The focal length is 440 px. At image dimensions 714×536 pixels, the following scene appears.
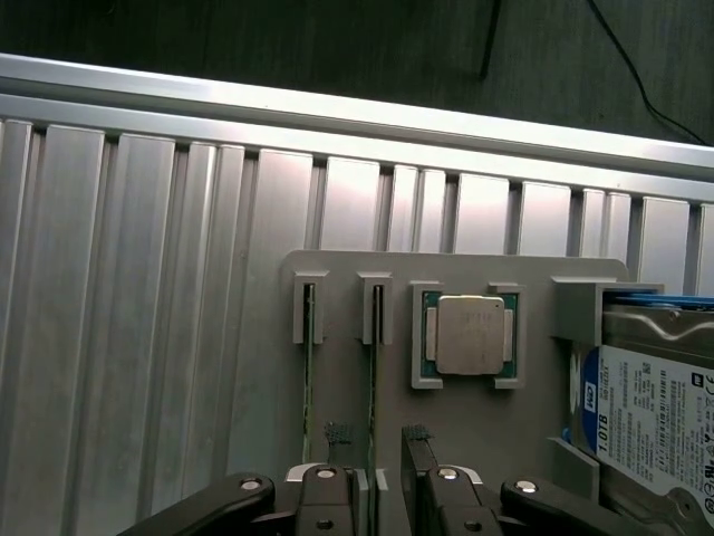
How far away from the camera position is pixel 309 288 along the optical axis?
0.748ft

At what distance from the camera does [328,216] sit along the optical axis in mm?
259

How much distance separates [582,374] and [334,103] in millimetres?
210

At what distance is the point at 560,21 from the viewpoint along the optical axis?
1176 millimetres

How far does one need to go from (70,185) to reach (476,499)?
0.263 m

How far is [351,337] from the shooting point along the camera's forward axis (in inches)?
9.84

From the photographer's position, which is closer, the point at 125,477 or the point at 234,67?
the point at 125,477

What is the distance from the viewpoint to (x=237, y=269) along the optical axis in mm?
255

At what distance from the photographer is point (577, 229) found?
27.4 centimetres

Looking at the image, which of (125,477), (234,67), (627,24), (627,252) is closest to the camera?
(125,477)

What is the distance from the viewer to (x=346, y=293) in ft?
0.824

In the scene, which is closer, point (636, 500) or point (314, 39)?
point (636, 500)

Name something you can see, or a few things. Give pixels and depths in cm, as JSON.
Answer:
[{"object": "drive", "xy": [653, 413], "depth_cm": 19.0}, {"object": "processor chip", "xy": [470, 334], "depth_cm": 24.1}, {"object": "ram", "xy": [374, 367], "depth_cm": 23.4}, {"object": "twin stick", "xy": [308, 380], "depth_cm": 22.9}]

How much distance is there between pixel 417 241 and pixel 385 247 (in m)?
0.020

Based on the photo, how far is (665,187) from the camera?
0.907 feet

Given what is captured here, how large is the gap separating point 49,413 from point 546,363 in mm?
287

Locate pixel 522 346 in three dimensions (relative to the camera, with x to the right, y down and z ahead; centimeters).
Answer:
(9.3, 4.1, 24.5)

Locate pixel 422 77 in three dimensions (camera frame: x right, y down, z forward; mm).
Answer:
(171, -505, 1129)
